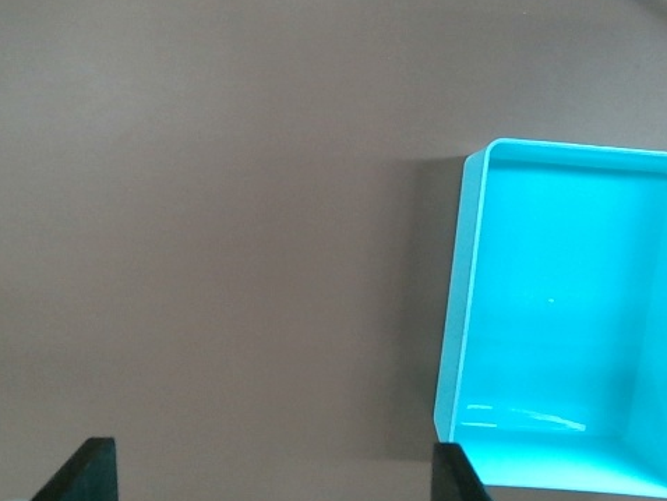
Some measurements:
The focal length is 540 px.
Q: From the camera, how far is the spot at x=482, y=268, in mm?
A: approximately 583 millimeters
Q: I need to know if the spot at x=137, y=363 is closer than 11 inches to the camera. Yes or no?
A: no
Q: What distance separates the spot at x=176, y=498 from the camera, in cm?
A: approximately 61.0 centimeters
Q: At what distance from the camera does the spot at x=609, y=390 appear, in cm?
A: approximately 60.8 centimeters
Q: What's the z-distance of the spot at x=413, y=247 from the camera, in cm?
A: approximately 57.8 centimeters
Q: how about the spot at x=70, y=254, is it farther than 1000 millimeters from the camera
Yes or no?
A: no
